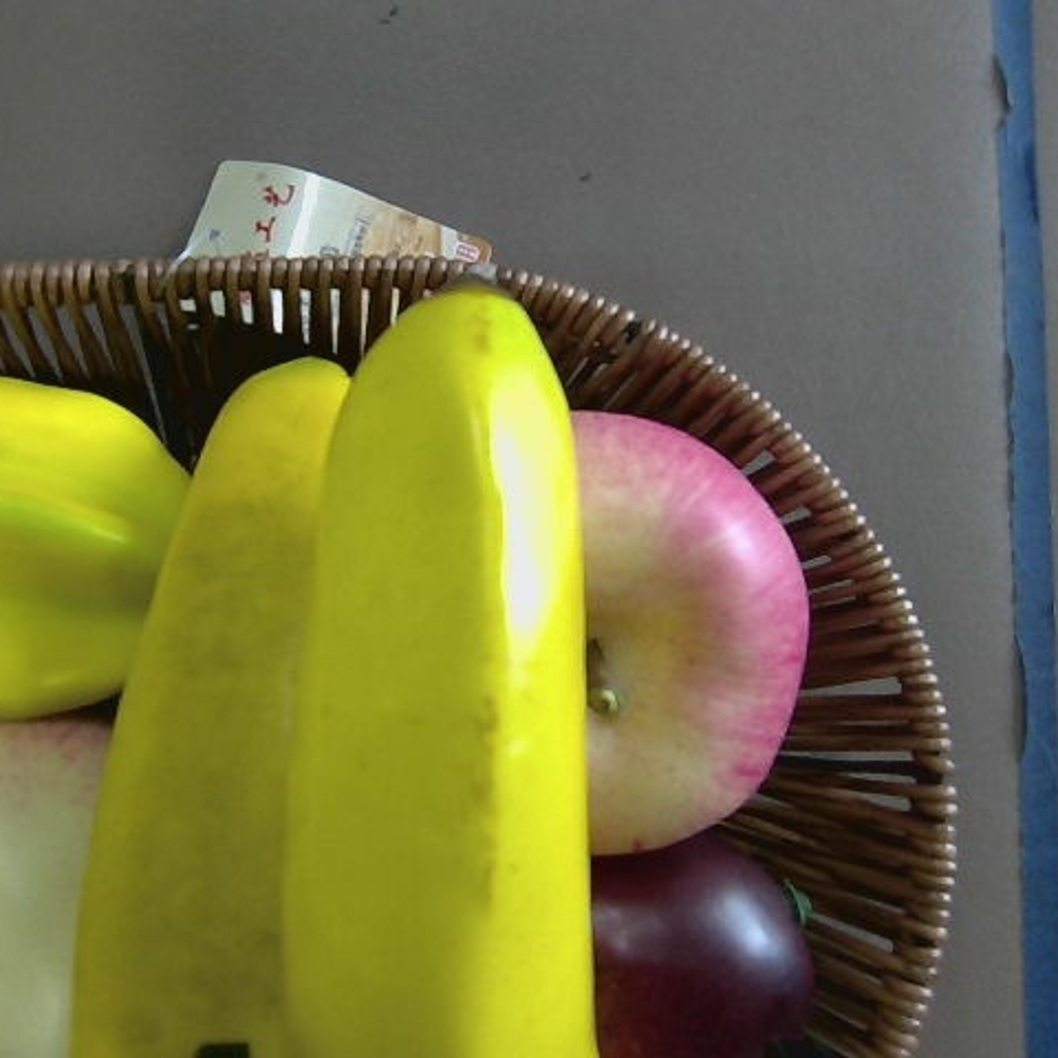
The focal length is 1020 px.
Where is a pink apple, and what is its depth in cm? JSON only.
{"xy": [686, 664], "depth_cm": 16.9}
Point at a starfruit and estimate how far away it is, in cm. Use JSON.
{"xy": [9, 554], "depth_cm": 18.8}
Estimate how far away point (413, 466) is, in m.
0.14
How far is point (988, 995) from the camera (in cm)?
24.7
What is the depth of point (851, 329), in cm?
25.5
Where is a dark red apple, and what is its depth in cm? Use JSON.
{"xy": [695, 951], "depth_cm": 18.8}
